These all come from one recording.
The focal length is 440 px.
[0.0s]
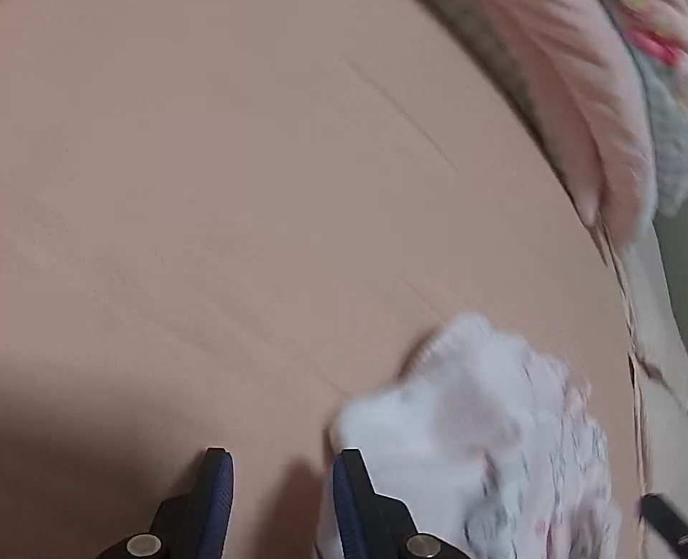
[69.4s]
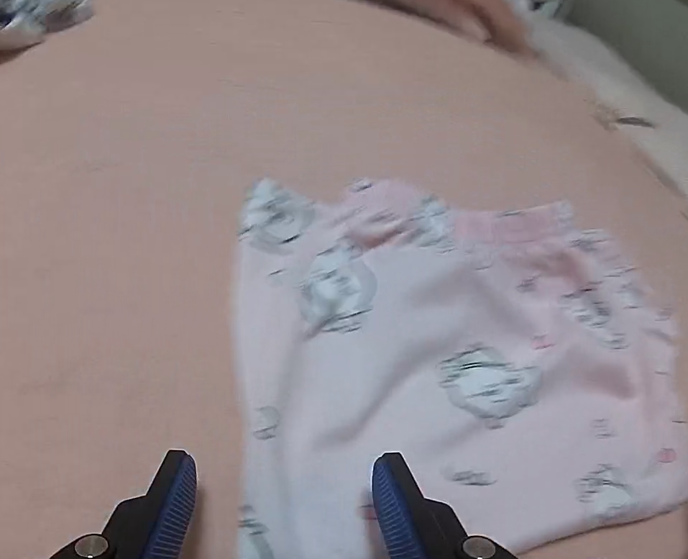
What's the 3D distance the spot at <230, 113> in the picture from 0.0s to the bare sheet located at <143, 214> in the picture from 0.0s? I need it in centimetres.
Just about 6.5 cm.
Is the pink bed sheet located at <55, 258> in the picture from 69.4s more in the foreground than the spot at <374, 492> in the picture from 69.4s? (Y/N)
N
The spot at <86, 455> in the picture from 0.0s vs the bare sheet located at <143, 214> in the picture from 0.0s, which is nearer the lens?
The closer one is the spot at <86, 455> in the picture from 0.0s.
